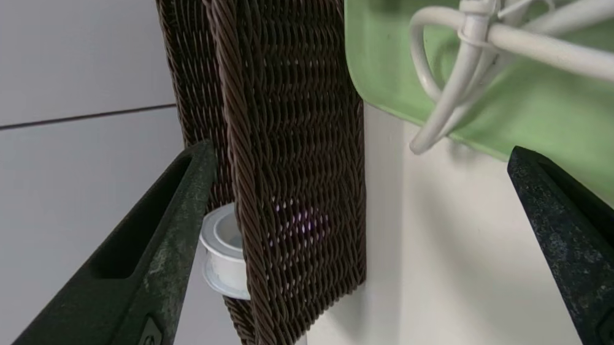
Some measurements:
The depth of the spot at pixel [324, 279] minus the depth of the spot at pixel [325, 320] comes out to -161 mm.
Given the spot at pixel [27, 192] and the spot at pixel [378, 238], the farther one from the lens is the spot at pixel [27, 192].
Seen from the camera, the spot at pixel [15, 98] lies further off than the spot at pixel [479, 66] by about 220 mm.
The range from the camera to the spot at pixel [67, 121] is 353 mm.
